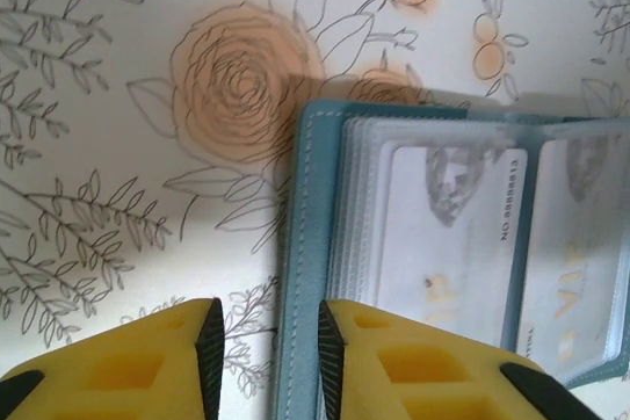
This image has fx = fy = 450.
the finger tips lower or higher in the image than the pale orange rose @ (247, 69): lower
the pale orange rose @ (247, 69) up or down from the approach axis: up
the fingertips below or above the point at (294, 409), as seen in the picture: above
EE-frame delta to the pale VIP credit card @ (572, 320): 0.108 meters to the right, then 0.050 meters down, then 0.048 meters forward
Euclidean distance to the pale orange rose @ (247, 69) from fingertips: 0.058 meters
